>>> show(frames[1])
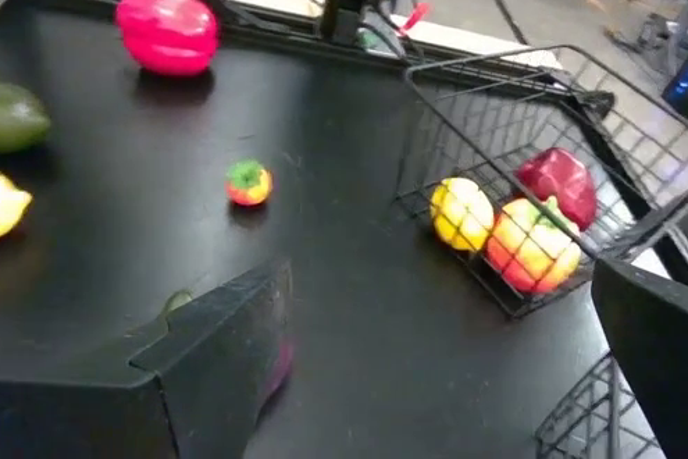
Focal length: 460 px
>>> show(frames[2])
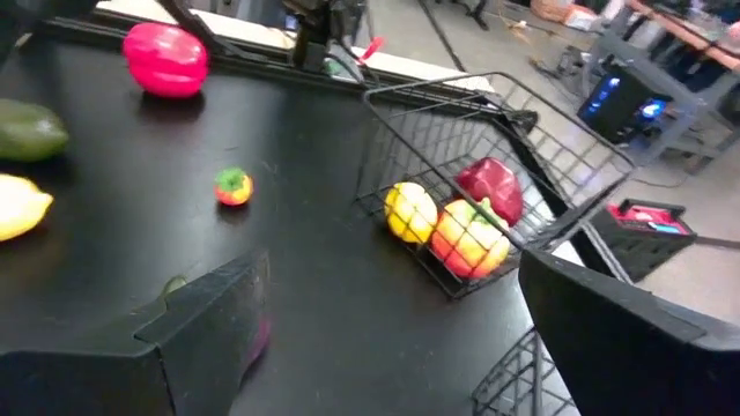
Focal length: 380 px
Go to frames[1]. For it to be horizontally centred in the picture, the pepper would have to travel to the left.
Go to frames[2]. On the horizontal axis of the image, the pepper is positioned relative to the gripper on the right.
